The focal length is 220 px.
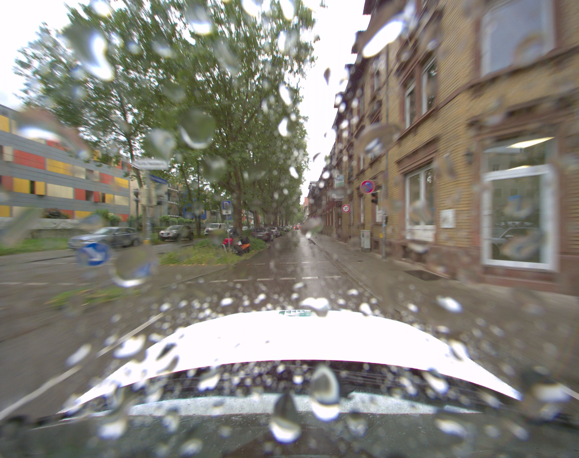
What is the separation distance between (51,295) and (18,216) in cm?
2742

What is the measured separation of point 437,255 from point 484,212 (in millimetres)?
1552

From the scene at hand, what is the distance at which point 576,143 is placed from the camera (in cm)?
417

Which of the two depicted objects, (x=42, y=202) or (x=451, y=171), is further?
(x=42, y=202)

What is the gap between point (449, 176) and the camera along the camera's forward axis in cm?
594

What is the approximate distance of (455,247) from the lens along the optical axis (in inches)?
223

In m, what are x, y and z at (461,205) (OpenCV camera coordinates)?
(4.31, -0.57, 5.58)

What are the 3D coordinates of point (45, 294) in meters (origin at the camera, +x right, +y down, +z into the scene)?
(-5.59, 1.47, 4.88)

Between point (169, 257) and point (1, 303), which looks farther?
point (169, 257)

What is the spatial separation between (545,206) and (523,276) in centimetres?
160

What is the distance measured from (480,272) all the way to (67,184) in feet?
126

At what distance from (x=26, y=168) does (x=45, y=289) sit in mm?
28519

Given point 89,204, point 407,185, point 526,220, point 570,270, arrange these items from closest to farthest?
1. point 570,270
2. point 526,220
3. point 407,185
4. point 89,204

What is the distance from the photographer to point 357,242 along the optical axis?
49.0 feet

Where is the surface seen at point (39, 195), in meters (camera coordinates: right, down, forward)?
(-27.21, -3.41, 23.21)

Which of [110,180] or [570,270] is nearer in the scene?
[570,270]

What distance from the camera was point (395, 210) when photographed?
9.12 meters

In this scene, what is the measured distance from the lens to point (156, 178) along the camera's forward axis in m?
8.10

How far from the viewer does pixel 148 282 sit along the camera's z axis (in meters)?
5.94

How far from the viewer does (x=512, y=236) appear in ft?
16.9

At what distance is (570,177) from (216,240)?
15.0 m

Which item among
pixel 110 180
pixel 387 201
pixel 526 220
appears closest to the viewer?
pixel 526 220

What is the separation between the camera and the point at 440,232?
6.31 metres
